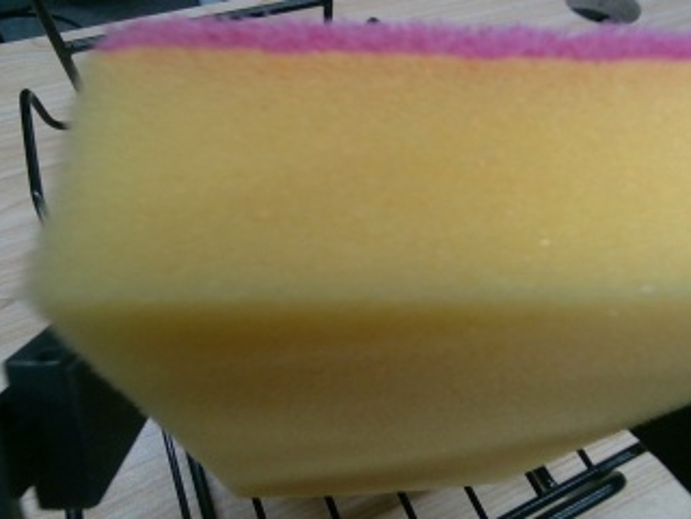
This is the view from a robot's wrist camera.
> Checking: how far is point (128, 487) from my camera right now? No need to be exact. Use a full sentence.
Judging by eye, point (128, 487) is 15 cm from the camera.
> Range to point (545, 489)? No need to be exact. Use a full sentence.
Point (545, 489) lies at roughly 16 cm from the camera.
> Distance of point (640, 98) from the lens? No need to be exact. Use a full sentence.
Measured from the camera, point (640, 98) is 4 cm away.
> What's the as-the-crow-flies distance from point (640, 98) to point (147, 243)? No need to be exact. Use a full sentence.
The distance of point (640, 98) from point (147, 243) is about 4 cm.
